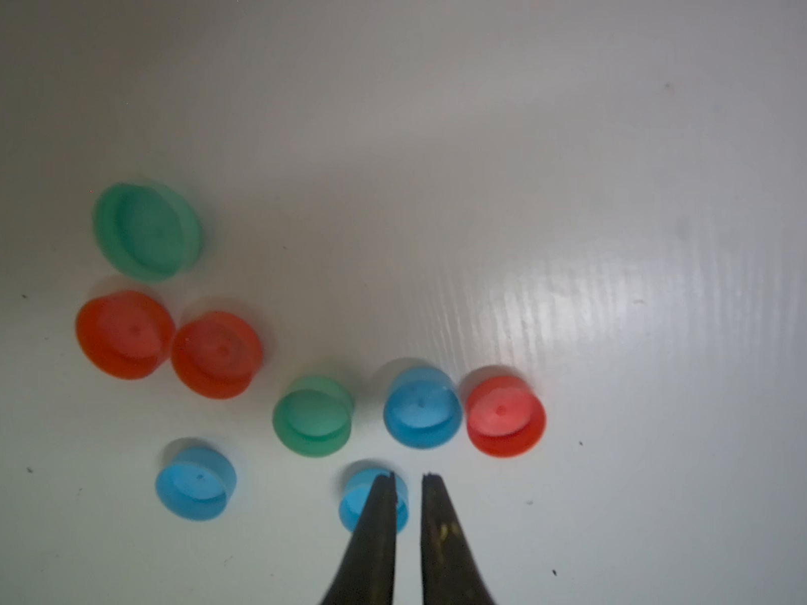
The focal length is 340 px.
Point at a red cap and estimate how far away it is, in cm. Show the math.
Location: (125, 326)
Edge pixels: (92, 361), (158, 303)
Apparent span = sqrt((158 - 92)^2 + (361 - 303)^2) = 88 px
Real span ≈ 2.8 cm
Depth = focal length * real span / apparent span = 340 * 2.8 / 88 = 10.8 cm
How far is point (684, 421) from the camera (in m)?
0.120
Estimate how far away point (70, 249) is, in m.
0.104
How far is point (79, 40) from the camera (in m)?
0.087
